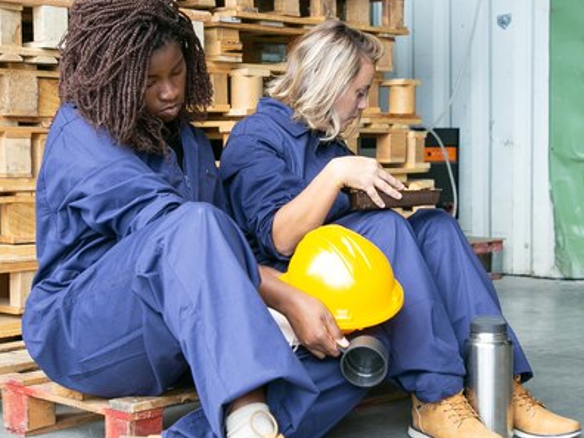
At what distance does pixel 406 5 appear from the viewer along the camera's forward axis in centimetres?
859

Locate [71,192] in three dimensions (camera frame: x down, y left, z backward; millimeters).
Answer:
(-73, 604, -3232)

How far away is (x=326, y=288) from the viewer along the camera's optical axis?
3203mm

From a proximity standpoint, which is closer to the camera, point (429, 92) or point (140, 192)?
point (140, 192)

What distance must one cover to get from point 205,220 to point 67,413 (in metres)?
1.45

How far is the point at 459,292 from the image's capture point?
12.2ft

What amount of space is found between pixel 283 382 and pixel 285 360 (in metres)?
0.27

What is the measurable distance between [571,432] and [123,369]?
54.9 inches

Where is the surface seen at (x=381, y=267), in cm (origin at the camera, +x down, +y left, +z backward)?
(13, -24, -324)

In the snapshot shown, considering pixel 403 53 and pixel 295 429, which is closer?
pixel 295 429

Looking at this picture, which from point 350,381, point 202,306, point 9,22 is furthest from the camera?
point 9,22

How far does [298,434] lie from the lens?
3.29m

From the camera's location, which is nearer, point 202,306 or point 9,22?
point 202,306

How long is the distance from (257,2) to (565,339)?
2.61 metres

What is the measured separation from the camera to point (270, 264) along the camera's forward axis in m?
3.82

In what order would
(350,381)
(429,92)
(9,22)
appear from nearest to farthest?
(350,381), (9,22), (429,92)

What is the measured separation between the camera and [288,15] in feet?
20.1

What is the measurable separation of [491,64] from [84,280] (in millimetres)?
5265

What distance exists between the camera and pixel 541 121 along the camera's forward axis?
7.66 meters

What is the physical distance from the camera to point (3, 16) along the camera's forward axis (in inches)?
184

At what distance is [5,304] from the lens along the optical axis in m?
4.77

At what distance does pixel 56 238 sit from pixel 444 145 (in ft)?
16.8

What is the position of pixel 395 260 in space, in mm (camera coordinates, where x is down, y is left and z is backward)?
(123, -310, -3524)
